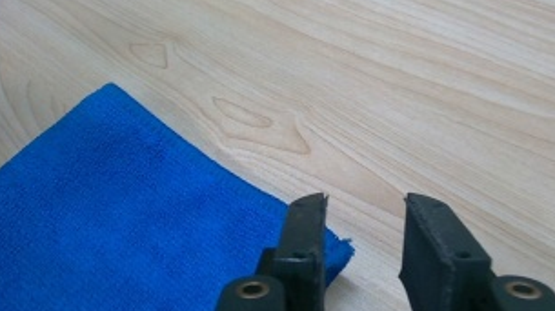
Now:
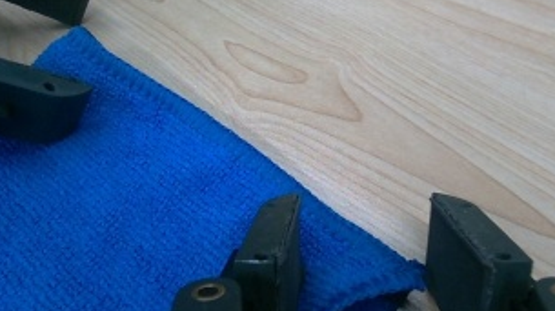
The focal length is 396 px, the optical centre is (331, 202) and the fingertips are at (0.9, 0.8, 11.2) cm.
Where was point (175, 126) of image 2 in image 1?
[174, 157]
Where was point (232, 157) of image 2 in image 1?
[216, 182]
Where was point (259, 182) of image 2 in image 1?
[238, 200]
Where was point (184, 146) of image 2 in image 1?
[182, 174]
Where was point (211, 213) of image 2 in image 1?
[206, 223]
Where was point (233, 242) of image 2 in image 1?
[223, 244]
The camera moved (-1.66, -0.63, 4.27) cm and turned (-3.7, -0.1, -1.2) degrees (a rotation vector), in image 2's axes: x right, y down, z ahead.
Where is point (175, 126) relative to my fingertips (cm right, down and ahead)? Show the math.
Same point in image 1: (174, 157)
Lens distortion: small
Without the rotation = (174, 157) rotated by (3.7, 0.1, 1.2) degrees = (175, 128)
Disparity in y = 128 − 126 = 2 px, too small to triangulate
Depth by eye ≈ 11.2 cm
Right of the camera = (x − centre x) × depth ÷ focal length = (175 − 331) × 11.2 ÷ 396 = -4.4 cm
Down from the camera = (y − centre y) × depth ÷ focal length = (126 − 202) × 11.2 ÷ 396 = -2.1 cm
Offset = (right, down, depth) − fingertips = (-4.4, -2.1, 11.2) − (0.9, 0.8, 11.2) = (-5.3, -2.9, 0.0) cm
Between the fingers? no
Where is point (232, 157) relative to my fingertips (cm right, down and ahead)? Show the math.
Same point in image 1: (216, 182)
Lens distortion: small
Without the rotation = (216, 182) rotated by (3.7, 0.1, 1.2) degrees = (217, 154)
Disparity in x = 217 − 232 = -15 px
Pixels from centre = 217 − 331 = -114 px
Depth = (focal length × move right − pixels from centre × move ahead) ÷ disparity = (396 × (-1.66) − (-114) × 4.27) ÷ (-15) = (-657.36 − (-486.78)) ÷ (-15) = -170.58 ÷ (-15) = 11.4 cm
Right of the camera = (x − centre x) × depth ÷ focal length = (232 − 331) × 11.4 ÷ 396 = -2.9 cm
Down from the camera = (y − centre y) × depth ÷ focal length = (157 − 202) × 11.4 ÷ 396 = -1.3 cm
Offset = (right, down, depth) − fingertips = (-2.9, -1.3, 11.4) − (0.9, 0.8, 11.2) = (-3.8, -2.1, 0.2) cm
Between the fingers? no
